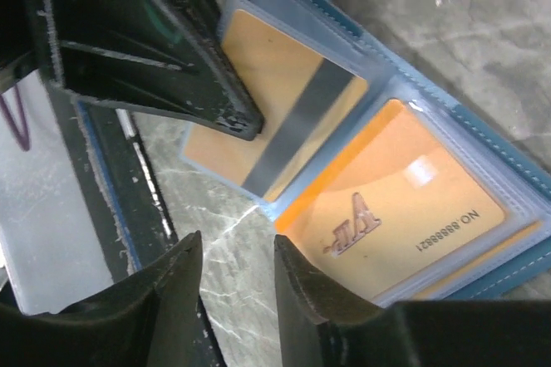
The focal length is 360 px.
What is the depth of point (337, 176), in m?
0.150
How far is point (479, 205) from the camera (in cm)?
11.8
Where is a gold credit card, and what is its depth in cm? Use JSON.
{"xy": [394, 207], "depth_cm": 13.7}
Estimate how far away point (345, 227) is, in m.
0.153
